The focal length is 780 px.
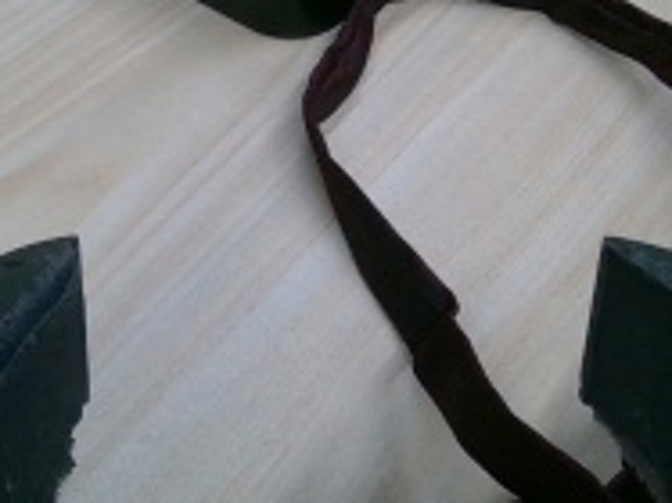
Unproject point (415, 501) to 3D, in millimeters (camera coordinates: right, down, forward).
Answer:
(14, 47, 150)

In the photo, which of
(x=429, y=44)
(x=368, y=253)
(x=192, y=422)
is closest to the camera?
(x=192, y=422)

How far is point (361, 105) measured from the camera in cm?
20.5

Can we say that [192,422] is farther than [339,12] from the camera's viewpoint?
No

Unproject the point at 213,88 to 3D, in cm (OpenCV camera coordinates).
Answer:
(-3.3, -4.4, 20.5)

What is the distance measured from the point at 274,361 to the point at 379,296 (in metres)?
0.027

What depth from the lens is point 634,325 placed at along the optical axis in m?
0.093

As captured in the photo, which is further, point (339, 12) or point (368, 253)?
point (339, 12)

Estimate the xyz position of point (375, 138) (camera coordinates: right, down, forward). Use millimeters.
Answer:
(9, -29, 199)

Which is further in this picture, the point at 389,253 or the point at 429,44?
the point at 429,44

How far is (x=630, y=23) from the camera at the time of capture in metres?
0.214

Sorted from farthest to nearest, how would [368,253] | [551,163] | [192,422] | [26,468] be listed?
1. [551,163]
2. [368,253]
3. [192,422]
4. [26,468]

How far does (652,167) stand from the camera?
20.0 cm

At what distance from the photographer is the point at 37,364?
0.258 ft

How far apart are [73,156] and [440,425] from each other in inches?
4.29

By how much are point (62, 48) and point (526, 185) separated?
0.425 ft

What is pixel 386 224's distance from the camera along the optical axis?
174 millimetres

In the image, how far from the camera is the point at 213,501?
147mm

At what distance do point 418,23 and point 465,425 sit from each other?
12.2 centimetres

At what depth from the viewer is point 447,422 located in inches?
6.24

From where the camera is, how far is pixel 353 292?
0.174 metres

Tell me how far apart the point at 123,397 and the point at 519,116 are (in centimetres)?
12.2

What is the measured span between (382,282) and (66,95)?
99mm
